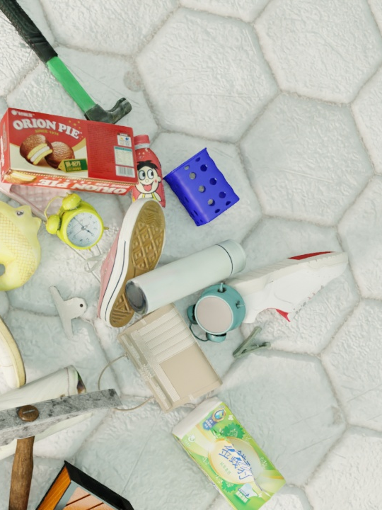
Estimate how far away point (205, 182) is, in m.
1.149
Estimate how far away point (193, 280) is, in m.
1.117
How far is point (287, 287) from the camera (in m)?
1.163
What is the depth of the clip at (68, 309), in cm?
116.0
